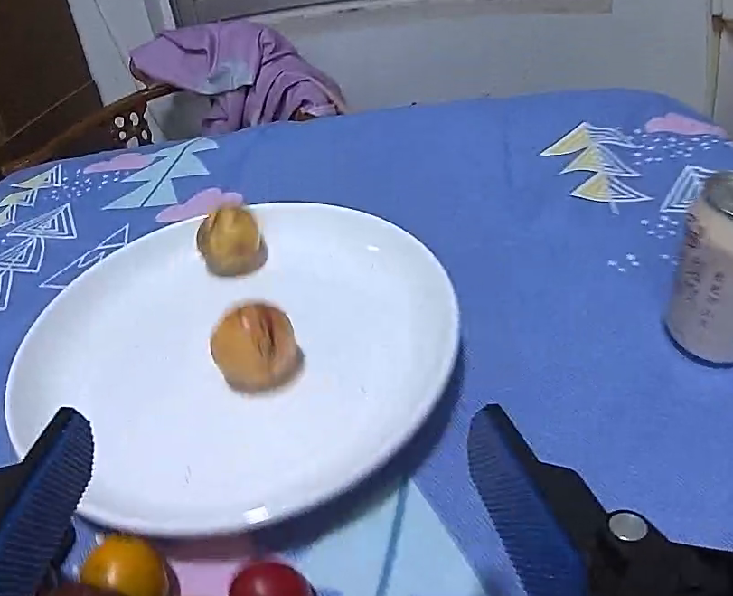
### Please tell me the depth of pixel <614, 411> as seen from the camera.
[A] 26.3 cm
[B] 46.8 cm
A

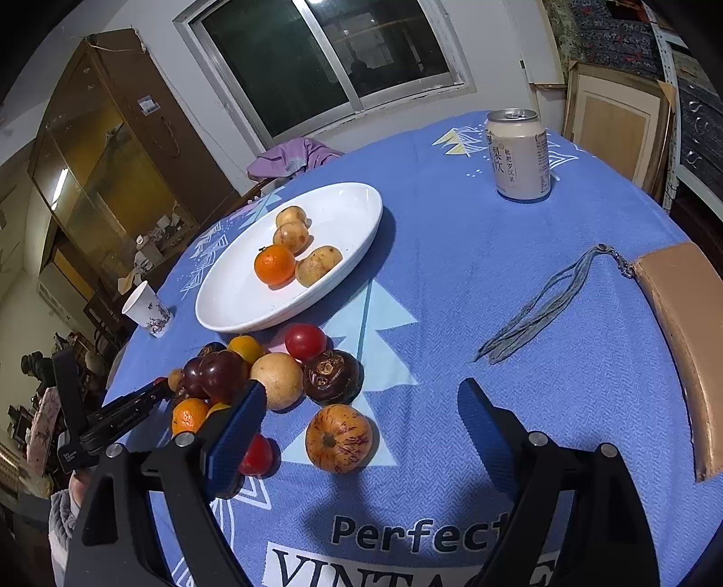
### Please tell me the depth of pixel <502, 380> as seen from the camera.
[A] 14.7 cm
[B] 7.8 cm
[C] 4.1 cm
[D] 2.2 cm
A

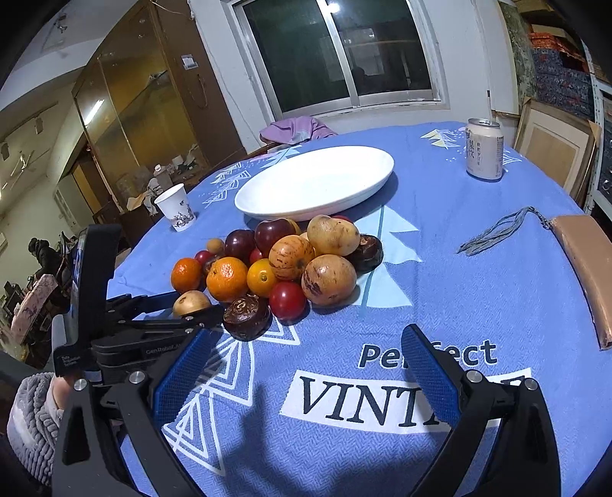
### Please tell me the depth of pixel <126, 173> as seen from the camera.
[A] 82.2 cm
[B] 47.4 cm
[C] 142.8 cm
C

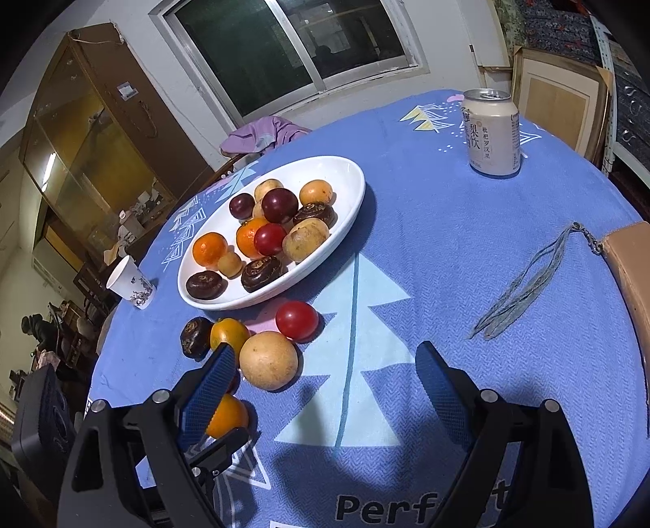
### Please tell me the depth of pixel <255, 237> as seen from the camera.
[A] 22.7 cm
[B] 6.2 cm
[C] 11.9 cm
A

